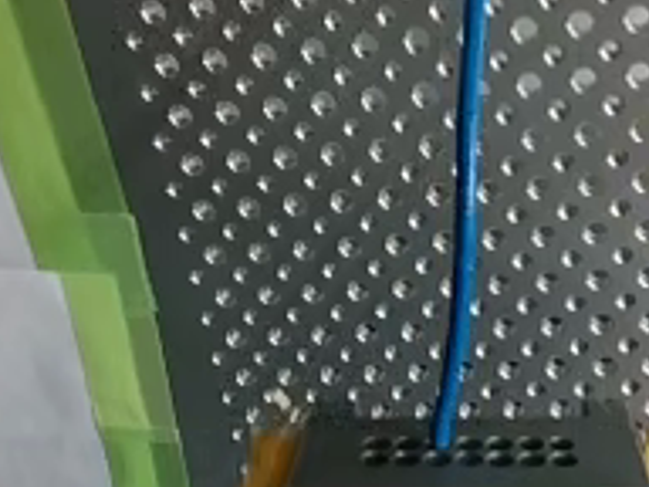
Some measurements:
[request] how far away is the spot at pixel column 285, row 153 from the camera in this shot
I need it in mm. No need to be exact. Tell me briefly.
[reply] 417 mm.
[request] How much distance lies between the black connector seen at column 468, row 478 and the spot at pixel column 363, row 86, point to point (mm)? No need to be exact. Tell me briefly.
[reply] ~296 mm
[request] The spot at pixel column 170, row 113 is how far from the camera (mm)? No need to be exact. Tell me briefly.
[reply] I'd say 421 mm.
